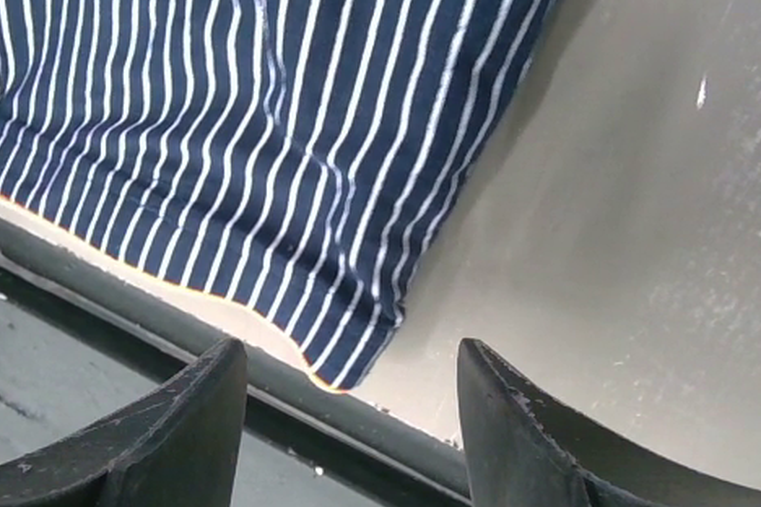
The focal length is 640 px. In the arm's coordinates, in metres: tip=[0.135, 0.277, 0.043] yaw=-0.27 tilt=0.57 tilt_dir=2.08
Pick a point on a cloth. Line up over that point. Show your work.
Cloth: at (260, 65)
Going straight down, the gripper lands at: (384, 311)
Offset right in the picture ≈ -0.038 m
Offset up in the picture ≈ 0.058 m
Picture right, in the arm's axes = (cos(yaw), sin(yaw)) = (cos(-0.27), sin(-0.27)) = (0.964, -0.267)
Picture up, in the arm's axes = (-sin(yaw), cos(yaw)) = (0.267, 0.964)
Move = offset right × picture right + offset up × picture up = -0.038 × (0.964, -0.267) + 0.058 × (0.267, 0.964) = (-0.021, 0.066) m
New position = tip + move = (0.135, 0.277) + (-0.021, 0.066) = (0.114, 0.343) m
Length of the move = √((-0.021)² + 0.066²) = 0.069 m
Lined up to begin with (within 0.02 m)? 0.069 ≥ 0.02, so no
